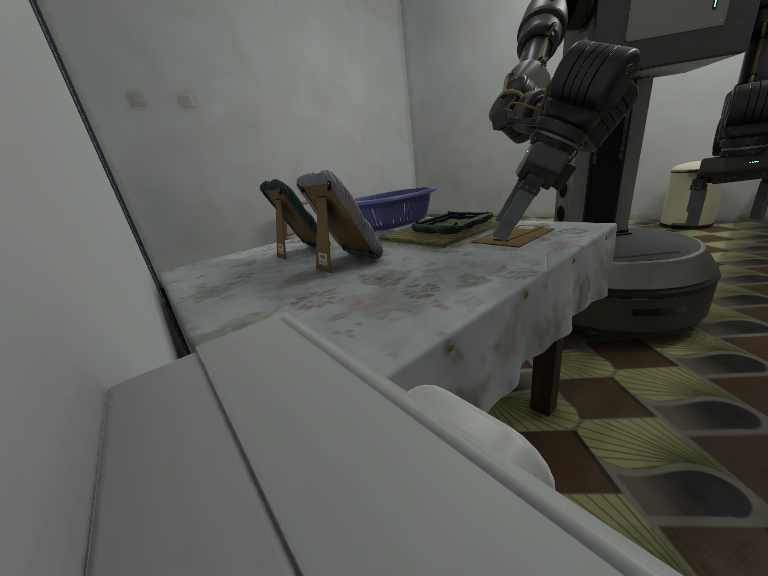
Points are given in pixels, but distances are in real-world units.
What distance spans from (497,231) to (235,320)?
39.4 centimetres

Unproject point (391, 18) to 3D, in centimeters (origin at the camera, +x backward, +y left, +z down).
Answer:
(-307.2, -7.8, -281.1)

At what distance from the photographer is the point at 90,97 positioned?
1.85 metres

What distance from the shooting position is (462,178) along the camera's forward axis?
3235 millimetres

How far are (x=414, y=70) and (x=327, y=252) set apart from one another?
359.7 centimetres

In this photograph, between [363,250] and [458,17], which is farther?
[458,17]

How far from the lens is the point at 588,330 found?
36.09 inches

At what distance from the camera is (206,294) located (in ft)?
1.72

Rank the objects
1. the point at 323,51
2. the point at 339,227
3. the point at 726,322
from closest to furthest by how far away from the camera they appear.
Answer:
the point at 339,227, the point at 726,322, the point at 323,51

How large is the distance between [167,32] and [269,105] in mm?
733

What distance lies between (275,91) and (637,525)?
319.3cm

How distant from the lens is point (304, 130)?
107.75 inches

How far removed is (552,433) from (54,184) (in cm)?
81.2

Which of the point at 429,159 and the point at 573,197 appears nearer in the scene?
the point at 573,197

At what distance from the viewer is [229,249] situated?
99.86 inches

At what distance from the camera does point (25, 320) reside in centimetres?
4.1

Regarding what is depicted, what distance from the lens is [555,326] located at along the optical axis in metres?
0.47

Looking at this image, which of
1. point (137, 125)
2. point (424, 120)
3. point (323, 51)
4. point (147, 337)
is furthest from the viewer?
point (424, 120)

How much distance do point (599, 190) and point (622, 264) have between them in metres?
0.34

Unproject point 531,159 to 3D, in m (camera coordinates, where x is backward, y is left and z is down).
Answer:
(-0.394, -0.197, -0.172)

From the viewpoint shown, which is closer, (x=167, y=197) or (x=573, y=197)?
(x=573, y=197)

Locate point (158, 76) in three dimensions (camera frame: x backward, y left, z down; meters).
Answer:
(-2.032, 1.555, -1.458)

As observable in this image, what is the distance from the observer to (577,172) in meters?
1.01
